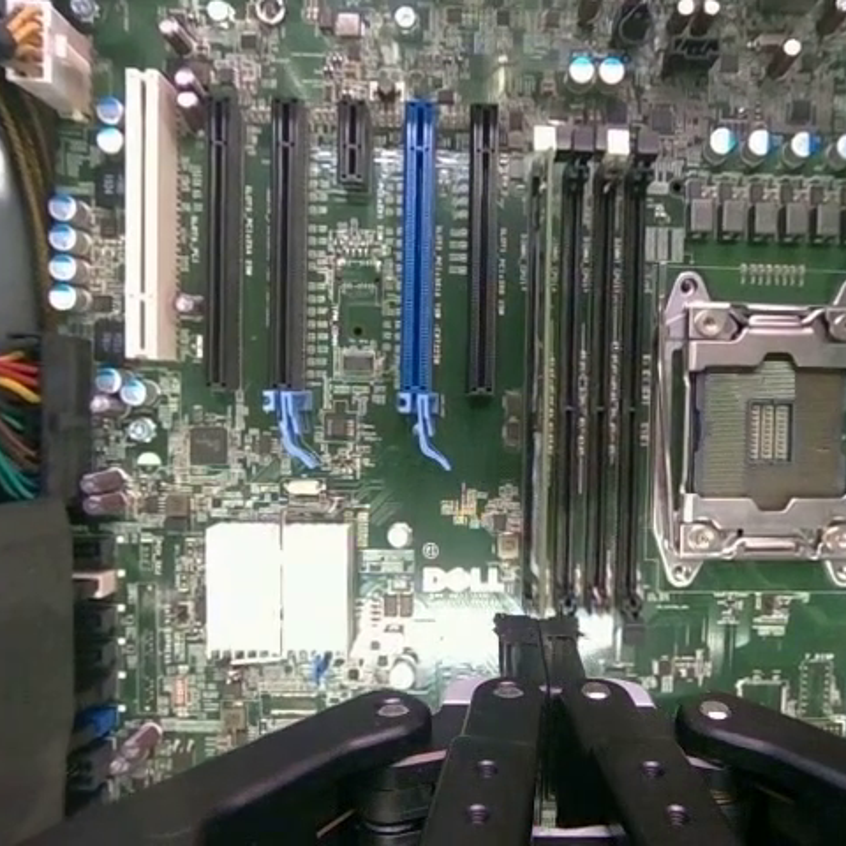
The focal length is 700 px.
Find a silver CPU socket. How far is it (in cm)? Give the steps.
Location: (772, 459)
Endpoints: (774, 305), (774, 559)
Apparent size = 559 - 305 = 254 px
True size ≈ 8.3 cm
Distance from the camera = focal length × true size / apparent size = 700 × 8.3 / 254 = 22.9 cm
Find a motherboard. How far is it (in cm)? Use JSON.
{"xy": [601, 312], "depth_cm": 22.5}
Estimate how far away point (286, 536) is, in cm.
21.9
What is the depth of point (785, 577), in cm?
23.2
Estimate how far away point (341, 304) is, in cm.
22.3
